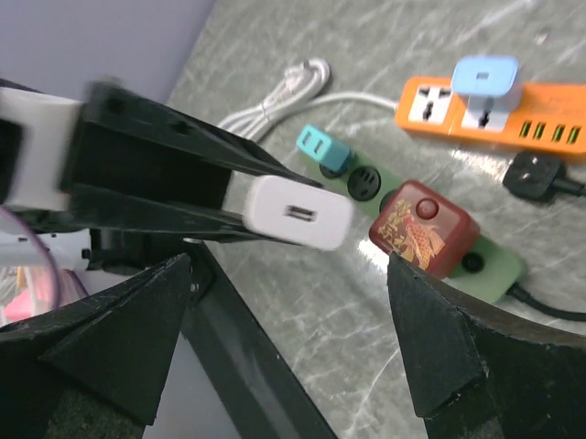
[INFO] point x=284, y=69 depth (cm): 49.1
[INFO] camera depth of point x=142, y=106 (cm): 18.2
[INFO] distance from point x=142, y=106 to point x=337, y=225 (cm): 11.6
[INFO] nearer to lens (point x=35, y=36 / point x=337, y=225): point x=337, y=225
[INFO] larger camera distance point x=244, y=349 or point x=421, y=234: point x=244, y=349
